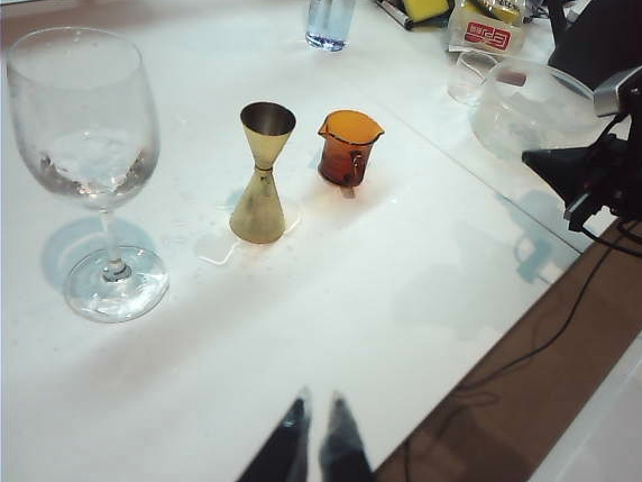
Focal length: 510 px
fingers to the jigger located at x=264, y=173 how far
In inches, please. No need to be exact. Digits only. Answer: 14
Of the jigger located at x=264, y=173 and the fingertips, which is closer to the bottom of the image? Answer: the fingertips
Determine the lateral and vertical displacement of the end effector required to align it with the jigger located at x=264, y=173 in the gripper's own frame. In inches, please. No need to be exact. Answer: left: 3; down: 4
